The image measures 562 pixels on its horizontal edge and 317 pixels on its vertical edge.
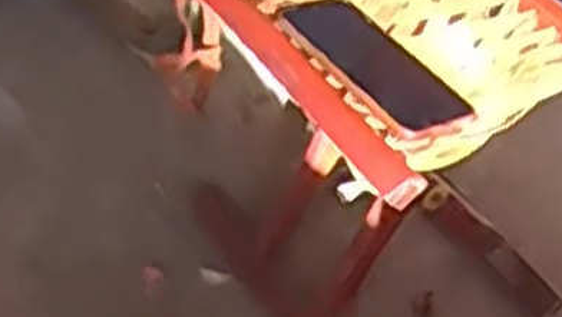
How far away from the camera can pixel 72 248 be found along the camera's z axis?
1.15 m

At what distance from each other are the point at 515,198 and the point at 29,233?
1.634 ft

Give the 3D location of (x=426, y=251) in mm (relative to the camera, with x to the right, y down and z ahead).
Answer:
(142, 91, 1113)

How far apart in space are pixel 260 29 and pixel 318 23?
0.05 m

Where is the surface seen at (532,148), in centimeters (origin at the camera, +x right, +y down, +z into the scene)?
(27.5, -1.1, 123.1)

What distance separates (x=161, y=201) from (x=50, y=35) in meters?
0.28

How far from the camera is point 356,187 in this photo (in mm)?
1009

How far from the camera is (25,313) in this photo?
3.636 feet

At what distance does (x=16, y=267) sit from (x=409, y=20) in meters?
0.48

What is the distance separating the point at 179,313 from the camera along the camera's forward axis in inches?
42.70

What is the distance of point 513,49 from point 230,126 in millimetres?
455

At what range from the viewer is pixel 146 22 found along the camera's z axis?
1.30 meters

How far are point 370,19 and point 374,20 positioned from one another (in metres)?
0.01

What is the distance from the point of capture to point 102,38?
130.2cm

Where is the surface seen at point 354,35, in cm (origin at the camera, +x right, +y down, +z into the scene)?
(5.8, -9.7, 89.4)

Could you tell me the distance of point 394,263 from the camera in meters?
1.11

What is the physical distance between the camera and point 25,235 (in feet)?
3.83

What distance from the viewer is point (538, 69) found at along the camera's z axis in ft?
2.81
